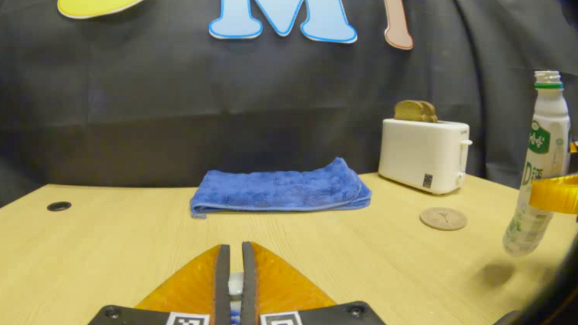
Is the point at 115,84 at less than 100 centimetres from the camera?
Yep.
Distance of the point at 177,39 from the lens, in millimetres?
434 millimetres.
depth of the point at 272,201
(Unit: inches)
17.9 inches.
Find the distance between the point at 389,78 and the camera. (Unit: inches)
24.5 inches.
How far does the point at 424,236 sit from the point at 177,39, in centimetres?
64.3 centimetres.
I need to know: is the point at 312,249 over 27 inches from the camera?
Nope.
